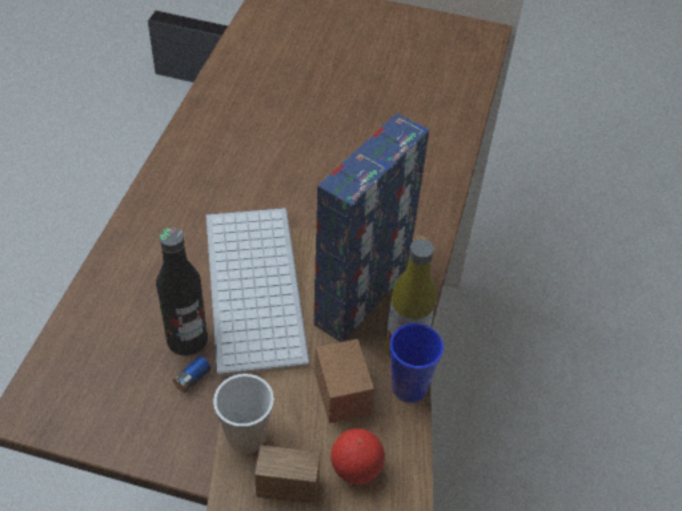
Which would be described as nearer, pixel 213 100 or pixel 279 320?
pixel 279 320

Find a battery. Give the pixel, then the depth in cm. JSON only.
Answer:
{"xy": [192, 374], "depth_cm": 128.7}

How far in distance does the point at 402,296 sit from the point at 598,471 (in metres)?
1.22

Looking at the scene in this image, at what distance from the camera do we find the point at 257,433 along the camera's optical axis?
119.2 centimetres

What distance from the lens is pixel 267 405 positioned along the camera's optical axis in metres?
1.22

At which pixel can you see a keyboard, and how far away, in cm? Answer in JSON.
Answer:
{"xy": [255, 293], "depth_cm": 139.1}

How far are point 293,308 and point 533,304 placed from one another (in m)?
1.31

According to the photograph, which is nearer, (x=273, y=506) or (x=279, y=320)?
(x=273, y=506)

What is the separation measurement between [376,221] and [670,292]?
1628 mm

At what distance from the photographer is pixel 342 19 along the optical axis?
6.092 feet

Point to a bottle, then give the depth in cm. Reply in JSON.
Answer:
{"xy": [180, 297], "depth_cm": 122.7}

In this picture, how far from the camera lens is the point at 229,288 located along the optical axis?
1395mm

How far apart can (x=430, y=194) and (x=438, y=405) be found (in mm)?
908

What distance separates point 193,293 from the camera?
123.6 cm

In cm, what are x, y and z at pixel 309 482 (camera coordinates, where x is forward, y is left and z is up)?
(115.0, 3.9, -28.2)

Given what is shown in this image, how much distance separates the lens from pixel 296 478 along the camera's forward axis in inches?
45.24

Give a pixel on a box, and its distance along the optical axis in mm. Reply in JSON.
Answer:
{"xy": [366, 225], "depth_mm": 1199}

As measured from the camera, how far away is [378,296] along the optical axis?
138.8cm

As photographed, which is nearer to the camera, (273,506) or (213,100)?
(273,506)

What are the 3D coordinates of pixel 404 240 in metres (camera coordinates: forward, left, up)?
(1.355, -0.094, 0.023)

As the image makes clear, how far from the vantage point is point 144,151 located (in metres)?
2.85
